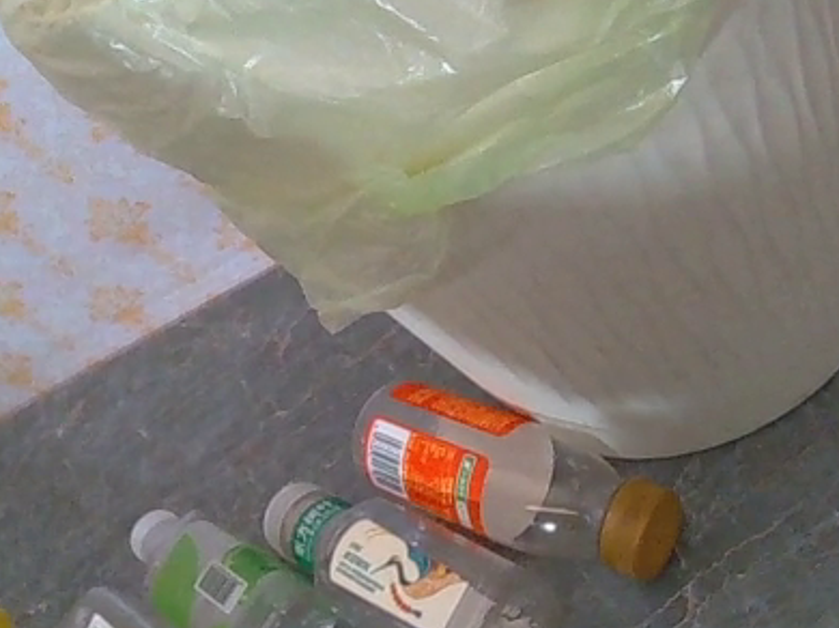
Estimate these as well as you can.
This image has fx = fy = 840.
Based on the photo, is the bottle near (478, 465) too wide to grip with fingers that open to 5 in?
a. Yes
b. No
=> b. No
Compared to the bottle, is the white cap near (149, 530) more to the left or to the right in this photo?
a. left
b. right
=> a. left
